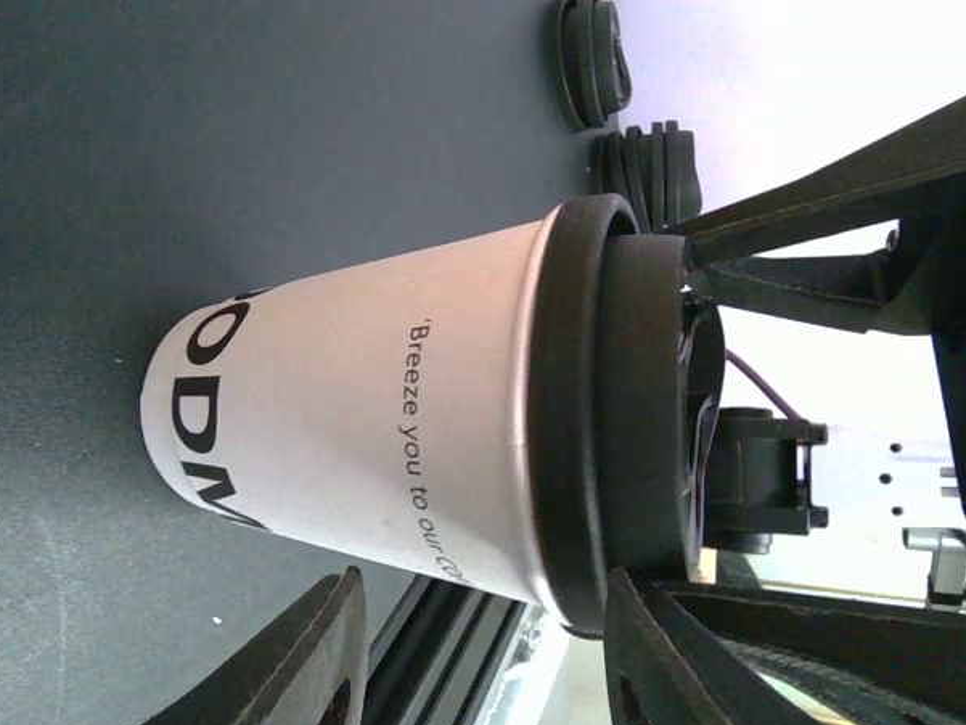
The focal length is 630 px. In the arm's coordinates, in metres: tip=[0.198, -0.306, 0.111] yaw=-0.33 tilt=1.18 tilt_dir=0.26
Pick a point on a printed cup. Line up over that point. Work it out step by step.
Printed cup: at (365, 452)
Spot straight below the gripper: (77, 551)
Offset right in the image ≈ 0.001 m
Offset up in the image ≈ 0.024 m
Image right, in the arm's axes = (cos(yaw), sin(yaw)) = (cos(-0.33), sin(-0.33)) = (0.946, -0.324)
Image up, in the arm's axes = (-sin(yaw), cos(yaw)) = (0.324, 0.946)
Move = offset right * image right + offset up * image up = 0.001 * (0.946, -0.324) + 0.024 * (0.324, 0.946) = (0.009, 0.022) m
Target = tip + move = (0.198, -0.306) + (0.009, 0.022) = (0.207, -0.284) m
Length of the move = sqrt(0.009^2 + 0.022^2) = 0.024 m
Lined up already (within 0.02 m)? 0.024 >= 0.02, so no
